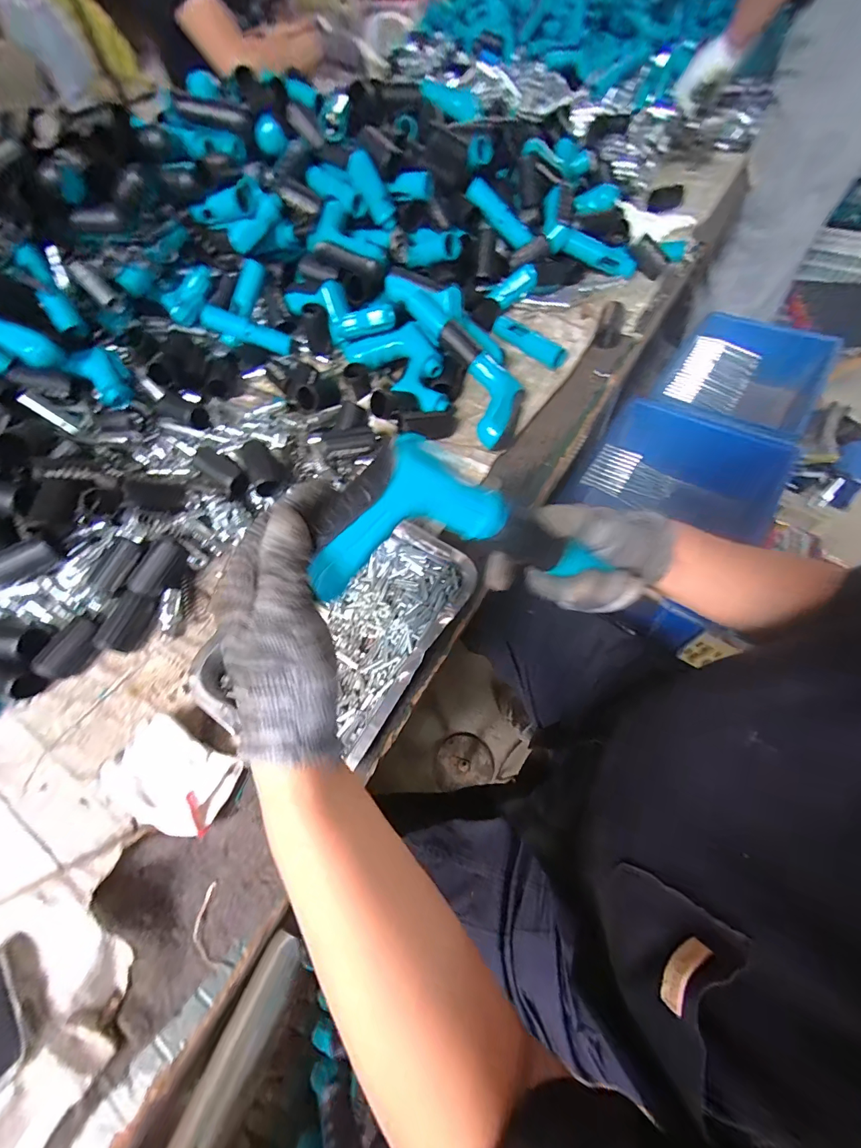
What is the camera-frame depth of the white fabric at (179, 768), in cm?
35.2
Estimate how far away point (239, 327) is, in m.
0.592
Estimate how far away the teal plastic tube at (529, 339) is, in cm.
58.8
